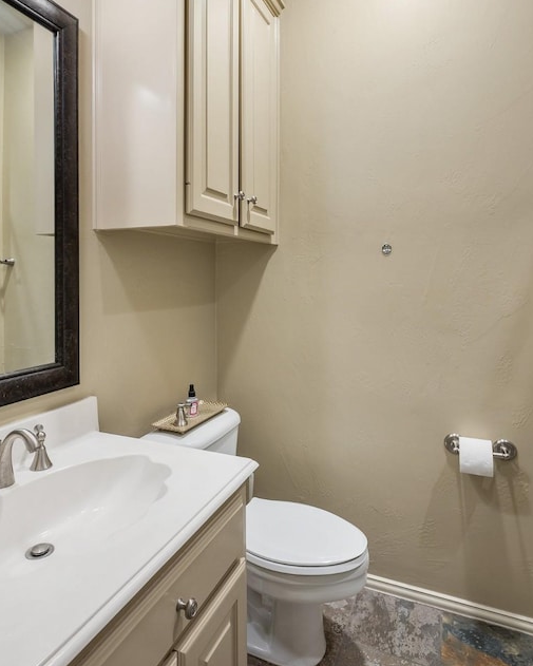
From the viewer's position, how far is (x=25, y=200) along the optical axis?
1.06 metres

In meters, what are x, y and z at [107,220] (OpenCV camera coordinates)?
(-0.47, -0.33, 1.25)

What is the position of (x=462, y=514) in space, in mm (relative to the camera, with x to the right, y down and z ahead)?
(724, 669, 1702)

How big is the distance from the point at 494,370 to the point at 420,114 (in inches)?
38.6

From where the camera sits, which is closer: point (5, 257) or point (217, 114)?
point (5, 257)

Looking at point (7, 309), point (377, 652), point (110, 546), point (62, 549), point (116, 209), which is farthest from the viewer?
point (377, 652)

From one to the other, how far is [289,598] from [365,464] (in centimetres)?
64

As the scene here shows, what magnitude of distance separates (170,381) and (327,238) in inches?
33.8

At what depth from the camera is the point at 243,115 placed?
4.89 feet

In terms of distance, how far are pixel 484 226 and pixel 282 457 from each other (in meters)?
1.23

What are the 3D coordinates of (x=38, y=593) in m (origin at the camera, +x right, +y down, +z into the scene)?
(-0.31, 0.35, 0.59)

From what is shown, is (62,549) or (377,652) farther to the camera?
(377,652)

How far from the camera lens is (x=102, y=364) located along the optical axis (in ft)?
4.37

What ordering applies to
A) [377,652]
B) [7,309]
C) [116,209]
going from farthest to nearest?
[377,652] → [116,209] → [7,309]

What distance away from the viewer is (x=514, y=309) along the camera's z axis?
5.17 feet

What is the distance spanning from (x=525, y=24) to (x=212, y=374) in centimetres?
175

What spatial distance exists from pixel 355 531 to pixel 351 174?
1311mm

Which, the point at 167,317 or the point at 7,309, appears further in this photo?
the point at 167,317

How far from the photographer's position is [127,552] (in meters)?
0.69

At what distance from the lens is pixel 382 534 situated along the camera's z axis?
1836 millimetres

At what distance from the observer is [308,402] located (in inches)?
74.7

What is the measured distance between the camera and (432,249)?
1657mm

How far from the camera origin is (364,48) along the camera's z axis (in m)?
1.68
